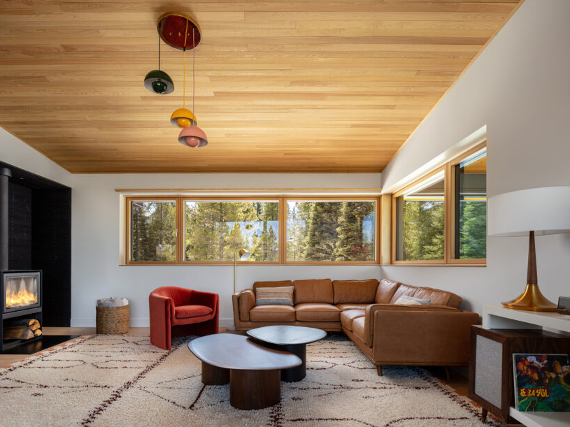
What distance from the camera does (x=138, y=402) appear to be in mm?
3072

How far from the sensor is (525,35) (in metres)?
2.74

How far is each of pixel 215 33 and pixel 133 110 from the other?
1766mm

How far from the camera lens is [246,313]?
5.50 metres

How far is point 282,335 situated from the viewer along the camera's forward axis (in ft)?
12.6

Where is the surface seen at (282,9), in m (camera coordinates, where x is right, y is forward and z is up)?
(-0.02, 3.10, 1.61)

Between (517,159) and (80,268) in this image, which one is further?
(80,268)

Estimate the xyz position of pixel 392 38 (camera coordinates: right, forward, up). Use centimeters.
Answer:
(94, 342, 153)

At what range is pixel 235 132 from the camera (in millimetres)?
5199

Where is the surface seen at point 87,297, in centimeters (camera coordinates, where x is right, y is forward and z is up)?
(-325, 648, -138)

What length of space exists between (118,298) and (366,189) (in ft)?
14.2

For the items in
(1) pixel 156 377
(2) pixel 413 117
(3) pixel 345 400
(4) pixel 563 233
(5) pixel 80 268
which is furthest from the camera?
(5) pixel 80 268

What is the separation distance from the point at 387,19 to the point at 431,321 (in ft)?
8.61

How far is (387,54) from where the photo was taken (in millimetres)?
3620

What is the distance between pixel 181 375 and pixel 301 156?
352 centimetres

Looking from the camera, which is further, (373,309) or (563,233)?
(373,309)

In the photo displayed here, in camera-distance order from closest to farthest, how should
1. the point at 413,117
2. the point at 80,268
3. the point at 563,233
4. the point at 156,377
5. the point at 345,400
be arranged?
the point at 563,233 < the point at 345,400 < the point at 156,377 < the point at 413,117 < the point at 80,268

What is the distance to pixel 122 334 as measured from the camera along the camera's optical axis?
580cm

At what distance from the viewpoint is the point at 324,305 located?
18.9ft

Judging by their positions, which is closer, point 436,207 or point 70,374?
point 70,374

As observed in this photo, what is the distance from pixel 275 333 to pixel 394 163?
320 centimetres

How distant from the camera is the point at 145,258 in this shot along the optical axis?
675 centimetres

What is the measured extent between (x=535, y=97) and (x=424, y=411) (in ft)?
7.68
